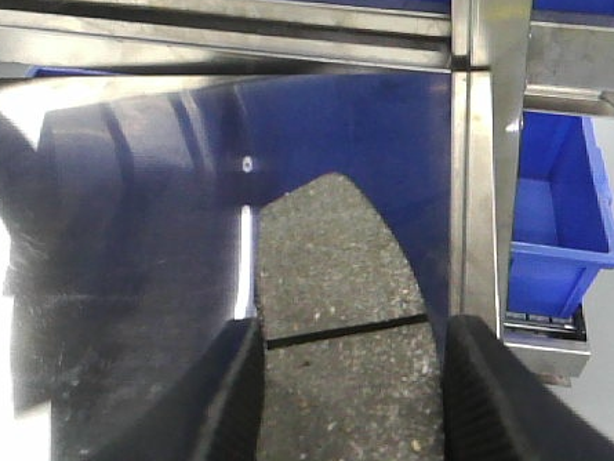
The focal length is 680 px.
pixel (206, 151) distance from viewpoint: 555 mm
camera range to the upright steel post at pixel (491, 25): 538 mm
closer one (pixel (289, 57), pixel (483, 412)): pixel (483, 412)
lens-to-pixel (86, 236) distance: 506 mm
